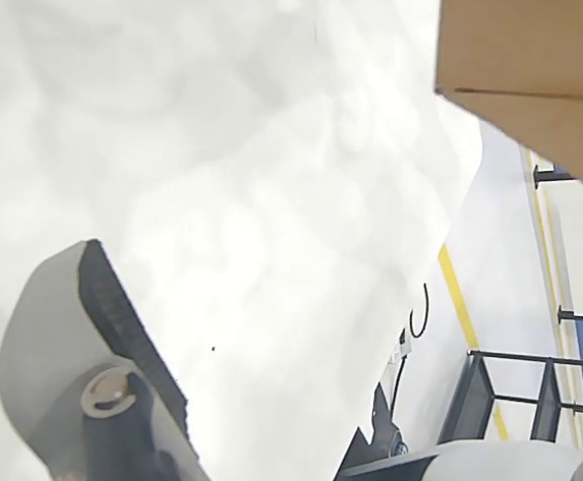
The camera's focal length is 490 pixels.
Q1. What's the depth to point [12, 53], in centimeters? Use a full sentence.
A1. The camera is separated from point [12, 53] by 21.6 cm.

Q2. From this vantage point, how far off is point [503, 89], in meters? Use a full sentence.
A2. In this image, the depth of point [503, 89] is roughly 0.104 m.

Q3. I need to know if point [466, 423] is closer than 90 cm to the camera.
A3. No.

